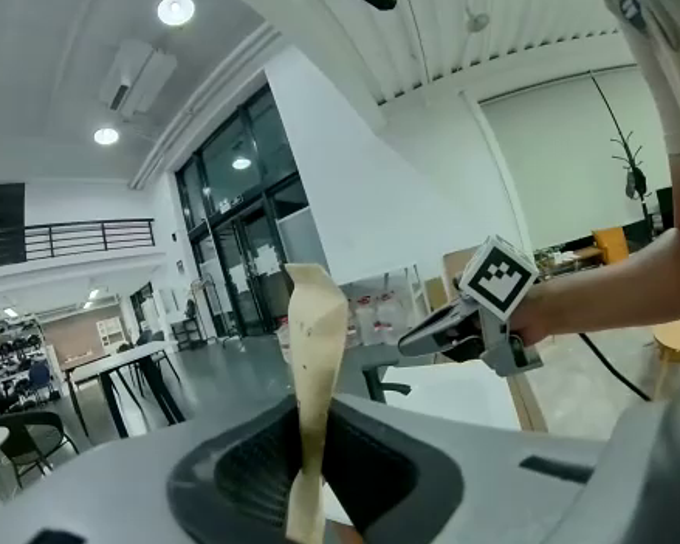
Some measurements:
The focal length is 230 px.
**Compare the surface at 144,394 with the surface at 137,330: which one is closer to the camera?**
the surface at 144,394

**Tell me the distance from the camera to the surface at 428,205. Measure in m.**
2.74 meters

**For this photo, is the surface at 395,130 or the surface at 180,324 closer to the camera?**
the surface at 395,130

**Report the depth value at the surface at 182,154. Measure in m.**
4.48 meters

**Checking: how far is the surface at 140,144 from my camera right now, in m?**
4.31 meters

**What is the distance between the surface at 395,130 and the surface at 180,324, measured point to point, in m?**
6.08 meters

